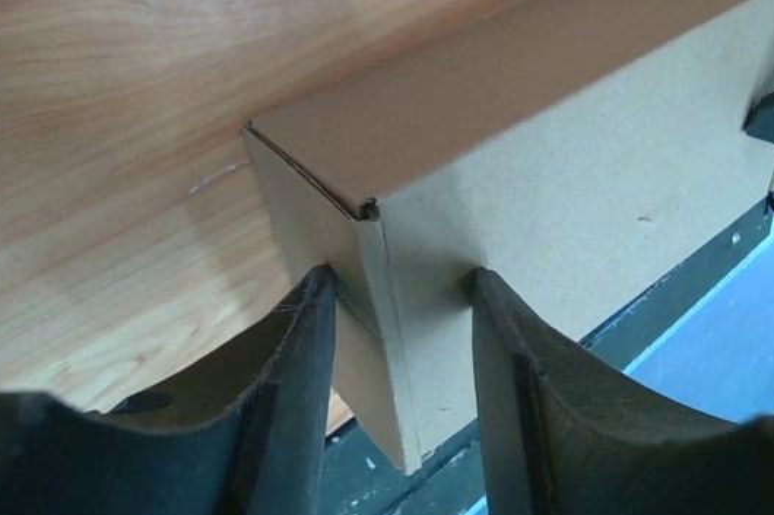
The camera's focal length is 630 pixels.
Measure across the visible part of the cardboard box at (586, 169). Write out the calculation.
Physical size ≈ 9.9 cm
Endpoints: (515, 5), (639, 292)
Size in the image = √((639 - 515)² + (292 - 5)²) = 313 px
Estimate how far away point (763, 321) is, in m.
0.51
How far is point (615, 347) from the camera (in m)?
0.34
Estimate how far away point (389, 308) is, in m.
0.13
